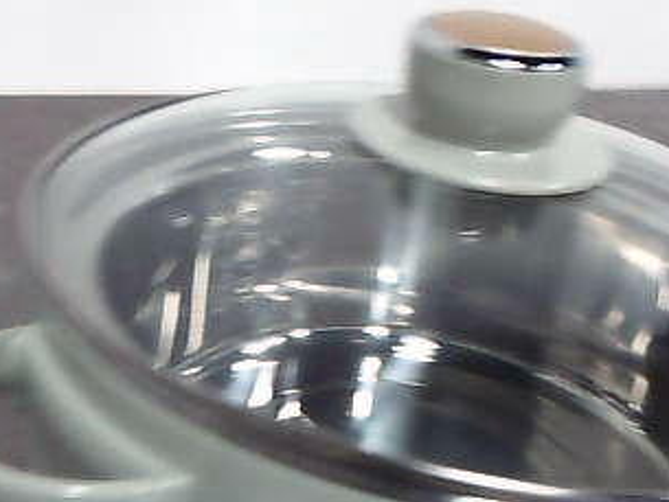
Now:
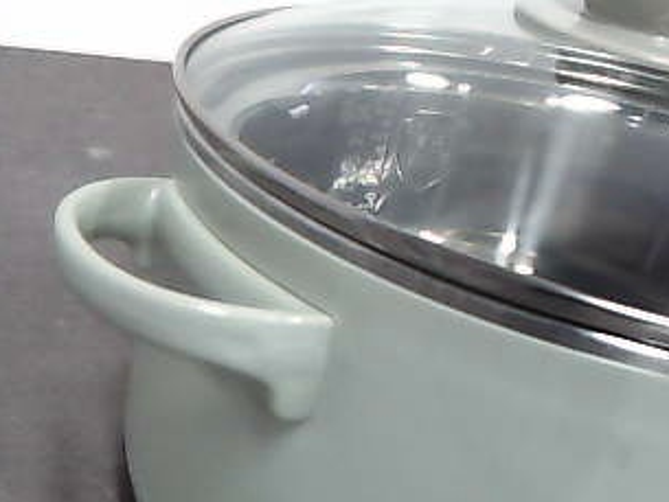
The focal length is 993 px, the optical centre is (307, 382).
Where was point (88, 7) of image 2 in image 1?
out of view
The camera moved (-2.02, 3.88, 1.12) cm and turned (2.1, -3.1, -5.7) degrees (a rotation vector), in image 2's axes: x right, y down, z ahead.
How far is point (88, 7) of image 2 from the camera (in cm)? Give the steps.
In image 1: out of view, so can't triangulate
Depth ≈ 72.2 cm
